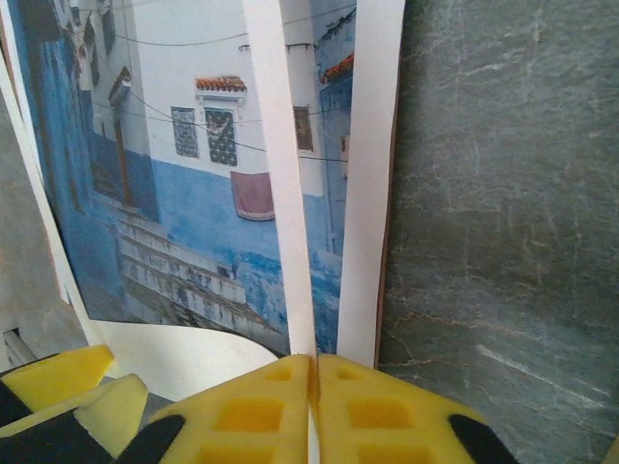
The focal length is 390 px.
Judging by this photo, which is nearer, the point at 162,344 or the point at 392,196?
the point at 392,196

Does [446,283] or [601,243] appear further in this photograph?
[446,283]

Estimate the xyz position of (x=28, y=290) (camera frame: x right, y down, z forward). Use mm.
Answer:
(-290, 60, 405)

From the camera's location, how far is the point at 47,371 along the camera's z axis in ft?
0.87

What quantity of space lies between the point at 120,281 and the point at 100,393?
7.4cm

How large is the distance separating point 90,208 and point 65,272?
89mm

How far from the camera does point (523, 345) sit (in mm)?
101

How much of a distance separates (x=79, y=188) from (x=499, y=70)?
24.7cm

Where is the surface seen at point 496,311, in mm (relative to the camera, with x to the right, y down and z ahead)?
(50, 21, 103)

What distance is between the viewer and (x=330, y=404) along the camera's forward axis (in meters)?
0.07

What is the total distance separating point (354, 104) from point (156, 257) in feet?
0.47

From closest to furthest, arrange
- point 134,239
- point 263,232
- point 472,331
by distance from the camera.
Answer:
point 472,331 < point 263,232 < point 134,239

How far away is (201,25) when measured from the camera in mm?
143

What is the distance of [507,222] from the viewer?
0.10 meters

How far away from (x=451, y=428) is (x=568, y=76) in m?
0.07

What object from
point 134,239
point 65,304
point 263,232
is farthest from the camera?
point 65,304

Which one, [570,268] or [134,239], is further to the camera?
[134,239]

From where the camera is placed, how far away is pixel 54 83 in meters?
0.23

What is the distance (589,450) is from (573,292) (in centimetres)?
4.2

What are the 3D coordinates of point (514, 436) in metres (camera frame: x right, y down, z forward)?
(0.057, 0.057, 0.108)

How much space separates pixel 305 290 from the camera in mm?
119

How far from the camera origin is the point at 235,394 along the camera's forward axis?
72 mm

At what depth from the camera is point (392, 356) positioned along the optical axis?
5.05 inches
